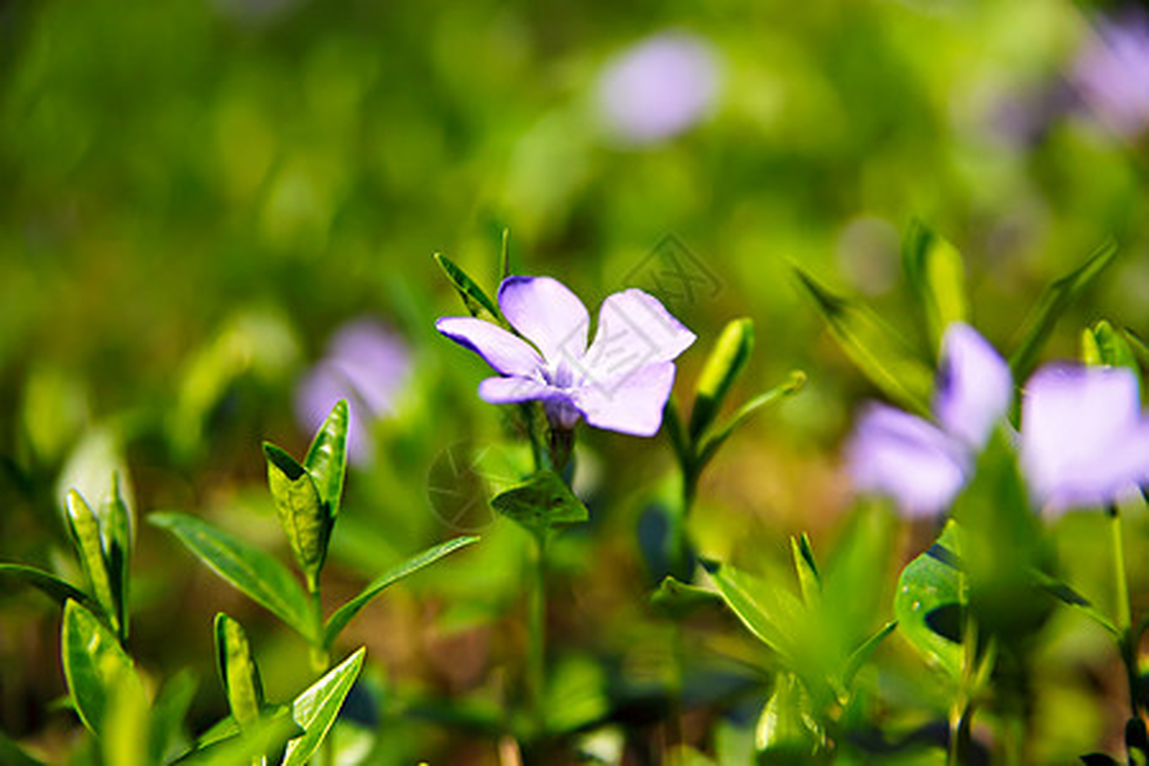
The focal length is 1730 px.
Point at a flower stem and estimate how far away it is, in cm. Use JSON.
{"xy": [1124, 606], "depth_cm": 20.4}
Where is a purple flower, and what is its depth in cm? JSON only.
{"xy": [575, 363], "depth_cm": 20.9}
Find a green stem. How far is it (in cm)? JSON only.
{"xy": [537, 637], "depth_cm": 22.0}
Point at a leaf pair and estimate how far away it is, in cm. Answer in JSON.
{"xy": [279, 578], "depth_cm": 20.8}
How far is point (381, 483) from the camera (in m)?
0.263
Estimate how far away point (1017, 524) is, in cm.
17.7
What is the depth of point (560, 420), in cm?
20.3
